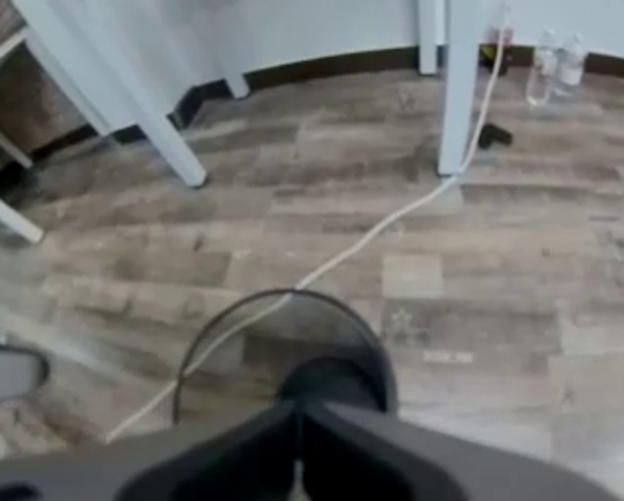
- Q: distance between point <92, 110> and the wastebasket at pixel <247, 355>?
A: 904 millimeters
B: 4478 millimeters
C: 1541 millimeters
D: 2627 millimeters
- C: 1541 millimeters
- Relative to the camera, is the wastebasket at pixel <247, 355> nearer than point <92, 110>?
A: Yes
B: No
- A: Yes
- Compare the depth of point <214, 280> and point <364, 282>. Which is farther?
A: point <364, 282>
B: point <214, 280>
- B: point <214, 280>
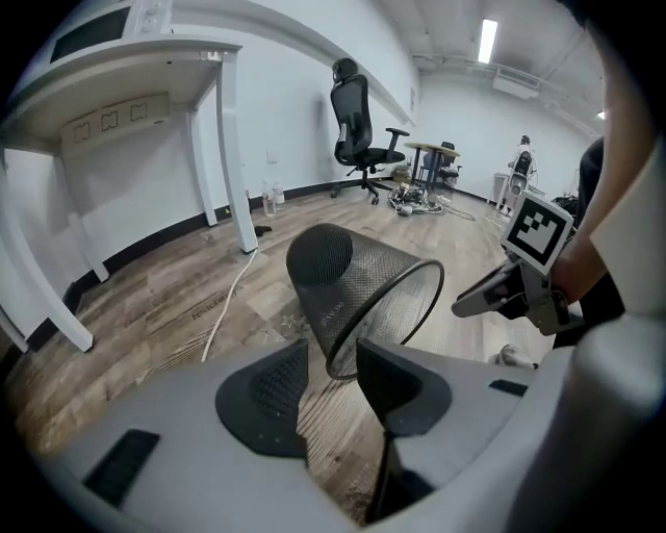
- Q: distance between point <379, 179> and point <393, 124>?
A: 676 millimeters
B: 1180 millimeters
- B: 1180 millimeters
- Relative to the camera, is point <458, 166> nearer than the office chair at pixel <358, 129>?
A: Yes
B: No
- B: No
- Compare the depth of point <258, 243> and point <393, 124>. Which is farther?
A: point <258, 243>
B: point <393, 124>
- B: point <393, 124>
